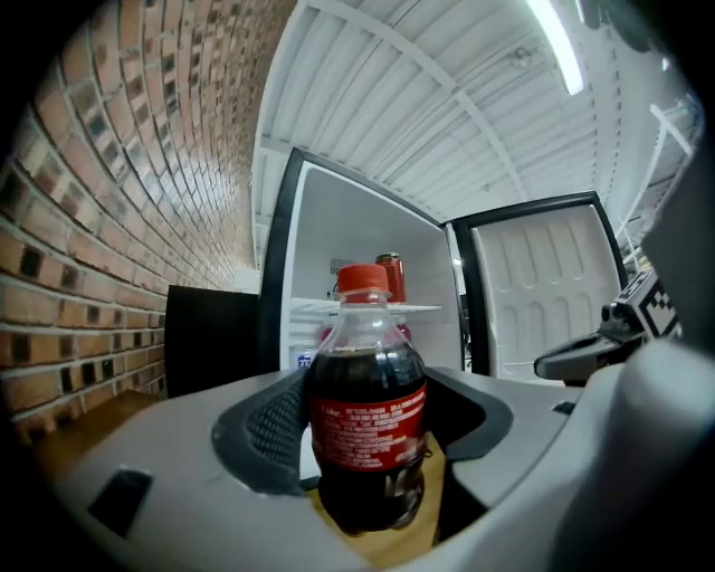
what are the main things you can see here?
a coke bottle, gripper jaws, an open fridge, a red can, a brick wall and a ceiling light

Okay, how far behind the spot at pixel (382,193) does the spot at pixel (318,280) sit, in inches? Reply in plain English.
4.4 inches, approximately.

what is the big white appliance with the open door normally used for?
it's used to keep food and drinks cold.

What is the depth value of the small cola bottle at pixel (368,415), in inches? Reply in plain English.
Around 2.9 inches.

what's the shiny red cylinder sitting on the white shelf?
a drink can

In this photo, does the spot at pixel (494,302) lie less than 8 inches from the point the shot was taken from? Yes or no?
no

